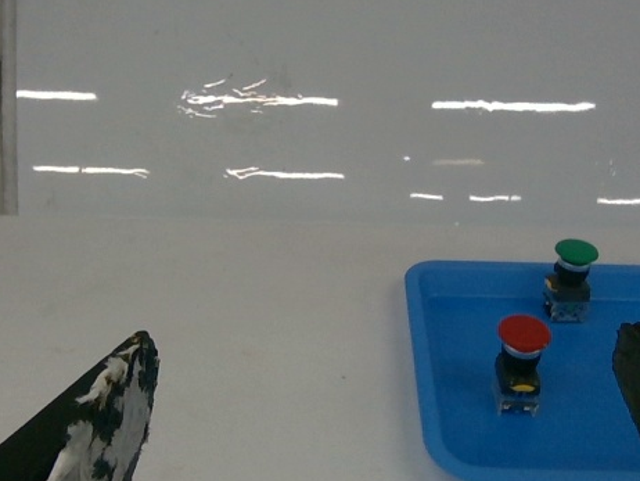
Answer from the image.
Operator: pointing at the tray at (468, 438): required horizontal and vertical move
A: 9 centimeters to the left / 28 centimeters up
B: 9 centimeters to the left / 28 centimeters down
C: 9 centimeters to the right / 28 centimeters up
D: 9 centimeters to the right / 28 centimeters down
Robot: D
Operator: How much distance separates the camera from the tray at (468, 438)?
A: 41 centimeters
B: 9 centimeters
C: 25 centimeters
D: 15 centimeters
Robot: A
